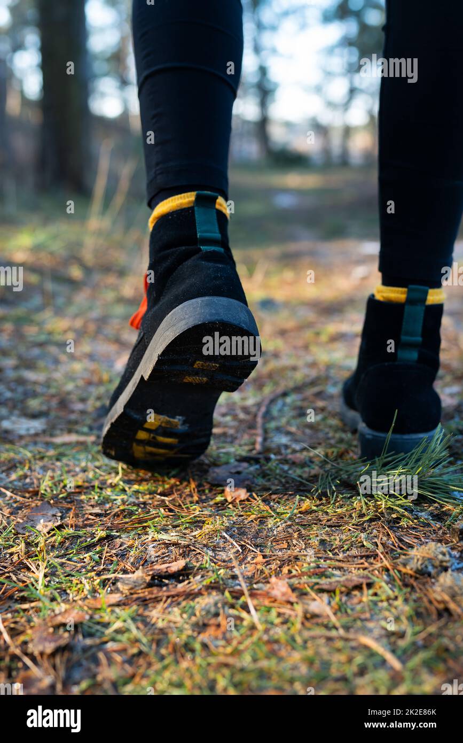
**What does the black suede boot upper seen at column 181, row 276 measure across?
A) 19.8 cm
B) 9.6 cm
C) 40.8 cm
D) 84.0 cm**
B

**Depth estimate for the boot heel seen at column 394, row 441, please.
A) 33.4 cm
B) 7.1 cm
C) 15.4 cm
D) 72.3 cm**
D

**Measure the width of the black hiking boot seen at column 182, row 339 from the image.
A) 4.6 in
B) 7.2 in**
A

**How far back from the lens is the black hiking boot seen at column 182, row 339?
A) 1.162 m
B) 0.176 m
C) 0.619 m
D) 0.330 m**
C

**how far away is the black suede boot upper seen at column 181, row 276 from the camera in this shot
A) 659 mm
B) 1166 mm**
A

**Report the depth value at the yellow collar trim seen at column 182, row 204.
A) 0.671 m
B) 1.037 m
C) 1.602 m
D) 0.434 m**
A

